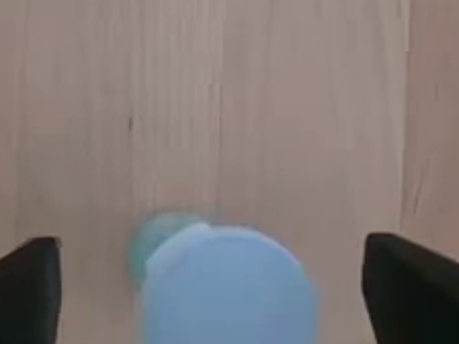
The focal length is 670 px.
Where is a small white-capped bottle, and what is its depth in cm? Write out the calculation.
Location: (220, 310)
Edge pixels: (140, 309), (316, 309)
Apparent span = 316 - 140 = 176 px
Real span: about 2.6 cm
Depth = focal length * real span / apparent span = 670 * 2.6 / 176 = 9.9 cm
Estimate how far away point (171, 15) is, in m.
0.160
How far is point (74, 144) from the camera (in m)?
0.158
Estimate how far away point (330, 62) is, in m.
0.165
